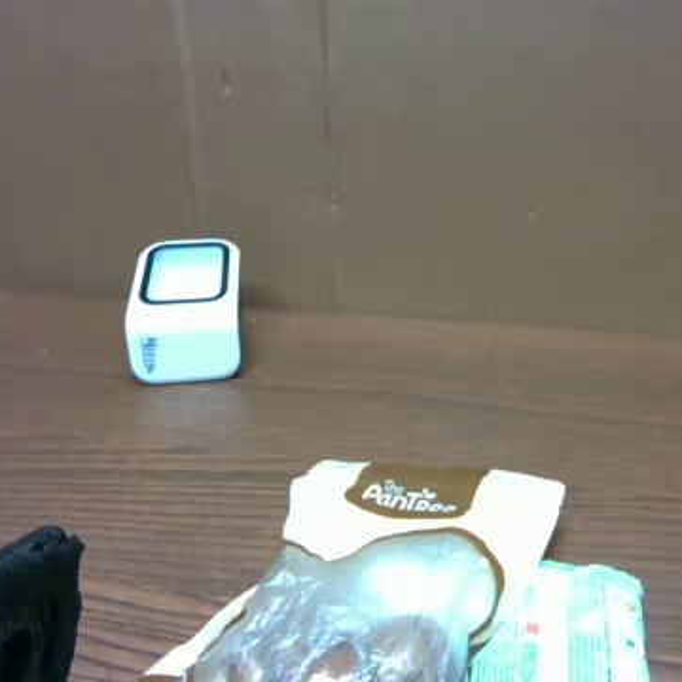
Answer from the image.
Q: The packet at x=396, y=578 sideways from the fingers: how far?
A: 0.3 cm left
Q: Compute the up-down displacement of the packet at x=396, y=578 from the gripper's pointing axis in the gripper's frame.
(1) 13.8 cm up (2) 13.8 cm down
A: 2
Q: How far does the camera sit from the packet at x=396, y=578?
(1) 47.7 cm (2) 27.1 cm (3) 15.4 cm
A: 2
